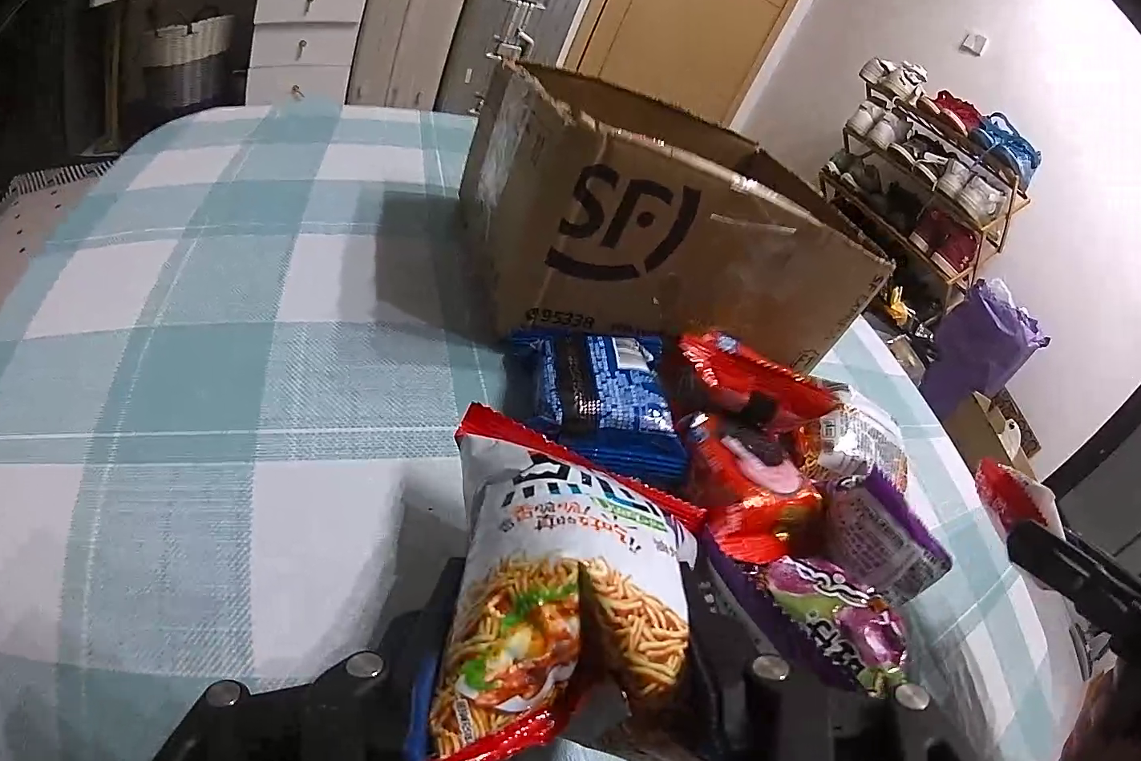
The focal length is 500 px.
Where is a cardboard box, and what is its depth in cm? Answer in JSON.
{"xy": [614, 211], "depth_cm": 16.9}
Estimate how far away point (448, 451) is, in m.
0.18
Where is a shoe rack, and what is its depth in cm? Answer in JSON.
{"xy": [917, 113], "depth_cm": 104.0}
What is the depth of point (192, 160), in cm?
24.1
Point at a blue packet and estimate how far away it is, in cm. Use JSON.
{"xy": [601, 402], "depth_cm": 17.4}
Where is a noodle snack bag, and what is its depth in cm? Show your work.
Location: (574, 548)
Edge pixels: (459, 591), (686, 614)
Size in pixels = √((686 - 459)² + (614 - 591)²) = 228 px
True size ≈ 4.4 cm
Depth = focal length × true size / size in pixels = 500 × 4.4 / 228 = 9.6 cm
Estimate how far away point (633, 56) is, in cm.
169.2
